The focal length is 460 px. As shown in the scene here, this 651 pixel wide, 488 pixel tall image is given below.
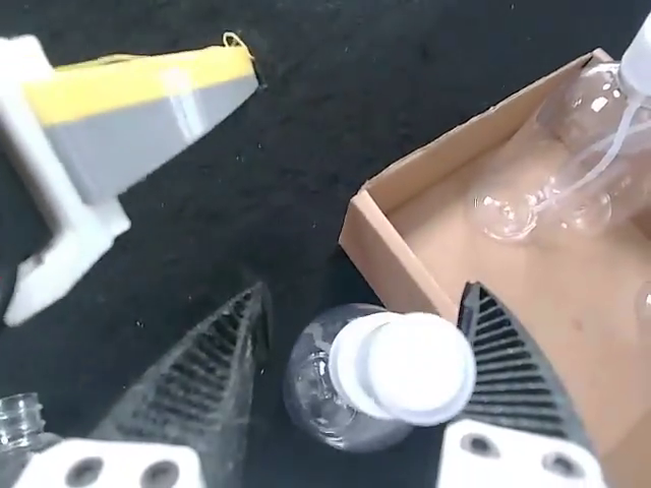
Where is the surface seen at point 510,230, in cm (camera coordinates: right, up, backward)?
(9.8, 0.5, -24.0)

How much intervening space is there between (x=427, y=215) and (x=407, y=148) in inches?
1.63

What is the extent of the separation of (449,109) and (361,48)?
2.56 inches

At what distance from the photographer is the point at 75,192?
9.0cm

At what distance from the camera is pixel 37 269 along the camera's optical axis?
0.089 meters

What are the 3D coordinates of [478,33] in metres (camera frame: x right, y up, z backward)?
(0.099, 0.129, -0.291)

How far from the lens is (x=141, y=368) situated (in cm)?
20.4

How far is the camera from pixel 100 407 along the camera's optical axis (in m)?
0.197

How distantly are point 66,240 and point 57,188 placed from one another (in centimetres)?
1.0

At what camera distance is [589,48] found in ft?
0.960

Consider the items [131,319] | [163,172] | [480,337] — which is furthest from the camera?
[163,172]

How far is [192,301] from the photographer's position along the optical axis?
217 millimetres

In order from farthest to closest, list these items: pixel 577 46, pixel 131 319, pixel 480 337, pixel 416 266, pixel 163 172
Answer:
pixel 577 46, pixel 163 172, pixel 131 319, pixel 416 266, pixel 480 337

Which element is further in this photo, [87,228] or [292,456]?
[292,456]

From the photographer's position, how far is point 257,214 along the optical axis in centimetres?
23.5

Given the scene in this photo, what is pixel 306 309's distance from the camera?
219 mm

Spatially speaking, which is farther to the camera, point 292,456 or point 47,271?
point 292,456

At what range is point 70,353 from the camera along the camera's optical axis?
0.671 ft

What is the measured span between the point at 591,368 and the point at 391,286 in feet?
0.350

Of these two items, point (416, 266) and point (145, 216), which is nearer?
point (416, 266)

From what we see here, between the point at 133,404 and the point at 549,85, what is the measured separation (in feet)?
0.760

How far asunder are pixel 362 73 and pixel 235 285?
0.480 ft

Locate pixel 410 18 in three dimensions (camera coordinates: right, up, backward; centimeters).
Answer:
(5.7, 13.9, -29.2)
